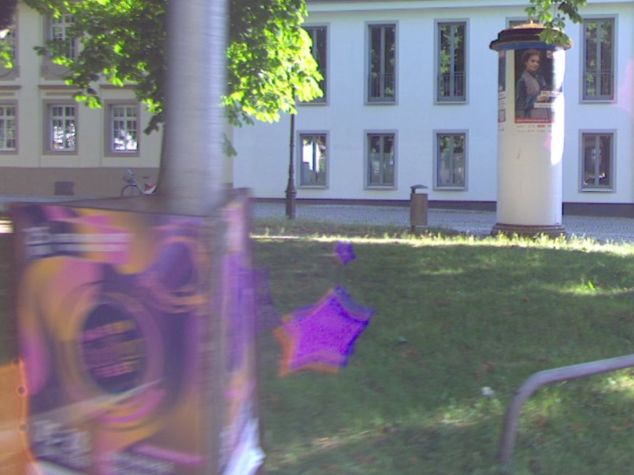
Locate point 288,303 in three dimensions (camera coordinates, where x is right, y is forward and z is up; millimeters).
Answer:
(-202, 6229, -486)

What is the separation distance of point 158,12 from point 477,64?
15069 mm

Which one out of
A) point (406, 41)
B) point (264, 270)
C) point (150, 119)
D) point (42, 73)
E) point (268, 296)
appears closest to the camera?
point (268, 296)

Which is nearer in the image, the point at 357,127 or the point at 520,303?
the point at 520,303

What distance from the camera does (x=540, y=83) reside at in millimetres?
14896

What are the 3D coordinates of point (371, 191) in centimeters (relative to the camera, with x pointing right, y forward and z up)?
(193, 2740, 154)

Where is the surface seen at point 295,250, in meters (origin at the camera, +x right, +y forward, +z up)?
(-0.21, 8.88, -0.13)

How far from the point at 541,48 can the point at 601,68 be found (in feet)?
35.9

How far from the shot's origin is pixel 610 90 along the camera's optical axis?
80.1 ft

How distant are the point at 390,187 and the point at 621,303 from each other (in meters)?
20.4

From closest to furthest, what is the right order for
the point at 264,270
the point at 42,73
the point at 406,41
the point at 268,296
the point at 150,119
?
the point at 268,296 < the point at 264,270 < the point at 150,119 < the point at 406,41 < the point at 42,73

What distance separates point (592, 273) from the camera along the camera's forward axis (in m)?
8.49

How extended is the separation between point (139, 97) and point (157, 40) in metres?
2.13

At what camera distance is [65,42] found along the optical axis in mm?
16207

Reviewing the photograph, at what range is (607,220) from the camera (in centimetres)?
2139

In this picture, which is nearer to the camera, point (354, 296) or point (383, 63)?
point (354, 296)

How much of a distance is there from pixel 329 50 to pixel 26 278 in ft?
72.6

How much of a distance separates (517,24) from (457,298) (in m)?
9.78

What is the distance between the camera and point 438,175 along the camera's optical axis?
87.5 ft

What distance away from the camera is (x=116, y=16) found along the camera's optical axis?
604 inches

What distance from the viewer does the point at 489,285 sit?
289 inches

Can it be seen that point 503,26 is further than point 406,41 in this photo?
No

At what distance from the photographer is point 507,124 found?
1530cm
